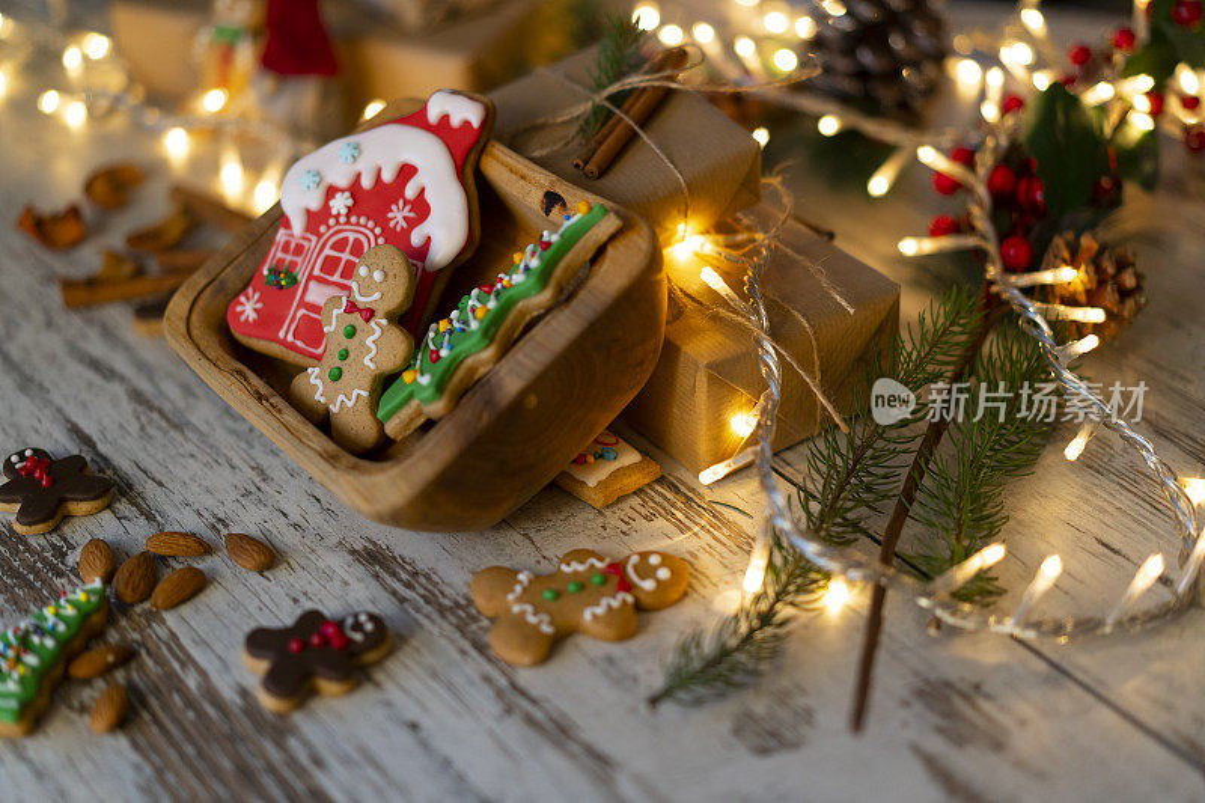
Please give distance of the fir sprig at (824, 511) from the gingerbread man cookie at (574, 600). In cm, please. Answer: I get 10.2 cm.
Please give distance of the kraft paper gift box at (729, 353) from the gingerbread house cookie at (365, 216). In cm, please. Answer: I get 15.5 cm.
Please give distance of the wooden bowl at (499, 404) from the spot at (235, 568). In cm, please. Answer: I get 12.6 cm.
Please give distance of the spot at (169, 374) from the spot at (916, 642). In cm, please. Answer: I get 34.4 cm.
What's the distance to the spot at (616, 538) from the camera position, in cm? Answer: Depth: 64.0 cm.
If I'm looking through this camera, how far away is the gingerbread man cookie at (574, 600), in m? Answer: I'd estimate 0.601 m.
